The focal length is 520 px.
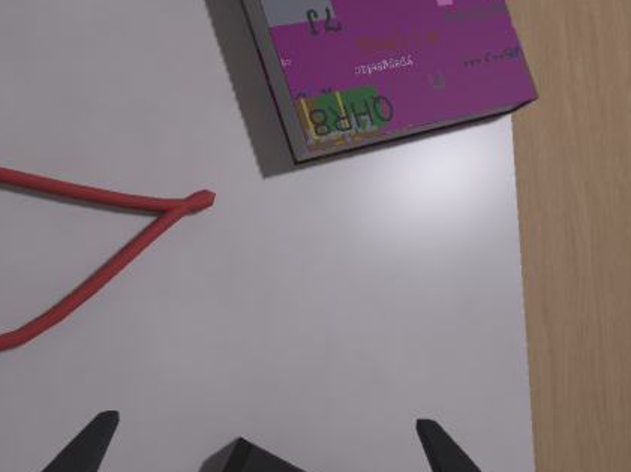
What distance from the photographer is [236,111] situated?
0.272m

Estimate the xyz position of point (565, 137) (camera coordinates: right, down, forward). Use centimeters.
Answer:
(57.6, -22.6, 128.1)

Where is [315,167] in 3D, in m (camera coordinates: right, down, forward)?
(-0.001, -0.037, 0.284)

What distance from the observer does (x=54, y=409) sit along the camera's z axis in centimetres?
21.1

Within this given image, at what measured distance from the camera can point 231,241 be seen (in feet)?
0.843

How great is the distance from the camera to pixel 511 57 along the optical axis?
0.323 meters

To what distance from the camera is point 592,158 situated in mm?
1302

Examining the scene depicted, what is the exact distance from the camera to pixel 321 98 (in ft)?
0.876

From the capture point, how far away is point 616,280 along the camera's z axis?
125.7cm

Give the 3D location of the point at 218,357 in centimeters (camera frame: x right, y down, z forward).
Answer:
(-4.8, 5.9, 24.3)

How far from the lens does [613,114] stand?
1.358 m

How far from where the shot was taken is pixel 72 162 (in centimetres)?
23.4
